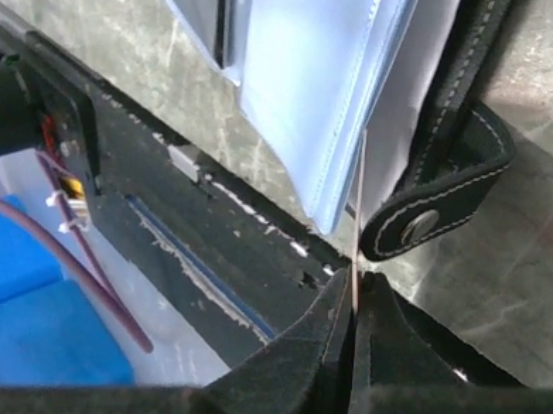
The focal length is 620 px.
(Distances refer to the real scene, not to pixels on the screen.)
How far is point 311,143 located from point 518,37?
0.221ft

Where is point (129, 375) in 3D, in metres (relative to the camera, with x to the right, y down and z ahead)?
(-0.124, 0.146, 0.562)

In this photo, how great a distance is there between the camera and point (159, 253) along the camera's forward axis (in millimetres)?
375

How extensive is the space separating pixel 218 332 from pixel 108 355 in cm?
27.2

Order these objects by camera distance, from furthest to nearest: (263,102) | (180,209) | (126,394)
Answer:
(180,209) → (263,102) → (126,394)

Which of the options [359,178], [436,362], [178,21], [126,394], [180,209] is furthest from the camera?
[180,209]

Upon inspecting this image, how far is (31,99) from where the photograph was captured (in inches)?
17.72

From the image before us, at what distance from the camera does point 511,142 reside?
0.443ft

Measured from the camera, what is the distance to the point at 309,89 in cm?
17.0

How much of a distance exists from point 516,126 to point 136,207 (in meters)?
0.287

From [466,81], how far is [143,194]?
267 millimetres

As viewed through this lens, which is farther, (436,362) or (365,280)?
(365,280)

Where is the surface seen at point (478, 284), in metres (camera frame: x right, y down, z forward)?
(0.056, 0.021, 0.162)

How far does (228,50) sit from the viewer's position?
0.689 ft

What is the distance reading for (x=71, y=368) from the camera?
1.861 ft

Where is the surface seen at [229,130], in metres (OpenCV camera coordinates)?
(-0.018, -0.031, 0.257)

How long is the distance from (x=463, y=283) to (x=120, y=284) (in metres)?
0.369

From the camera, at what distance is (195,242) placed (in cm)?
33.4

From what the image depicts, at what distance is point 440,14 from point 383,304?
2.58 inches

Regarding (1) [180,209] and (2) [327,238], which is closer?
(2) [327,238]

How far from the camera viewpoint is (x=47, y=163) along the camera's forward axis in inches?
21.34

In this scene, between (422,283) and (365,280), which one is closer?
(365,280)

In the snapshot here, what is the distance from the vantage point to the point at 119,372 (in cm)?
56.2
